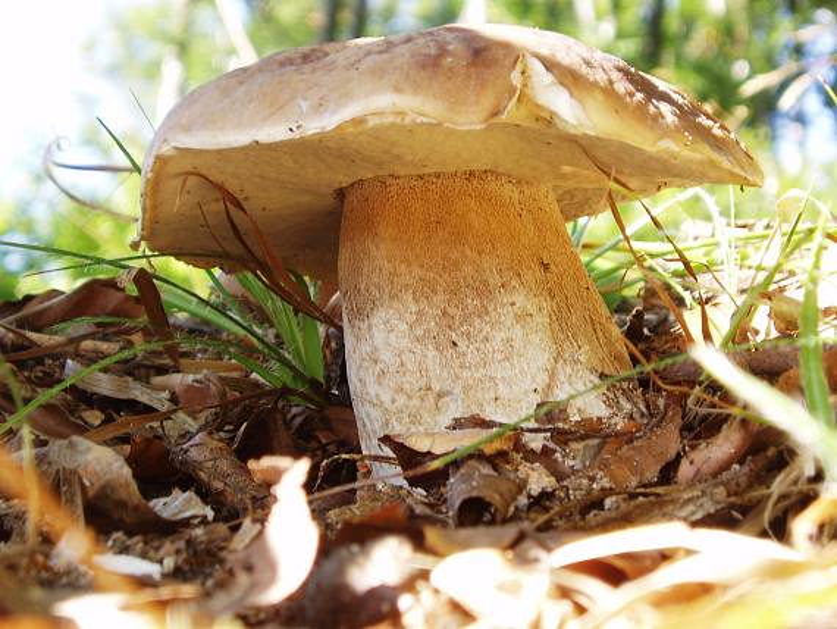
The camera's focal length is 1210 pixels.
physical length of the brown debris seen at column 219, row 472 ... 26 mm
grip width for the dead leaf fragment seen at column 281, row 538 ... 11 mm
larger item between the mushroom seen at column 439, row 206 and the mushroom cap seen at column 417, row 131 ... the mushroom
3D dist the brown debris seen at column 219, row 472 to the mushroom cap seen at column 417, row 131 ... 99 mm
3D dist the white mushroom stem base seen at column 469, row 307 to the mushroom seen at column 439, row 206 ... 28 mm
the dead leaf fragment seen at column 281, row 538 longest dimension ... 27 mm
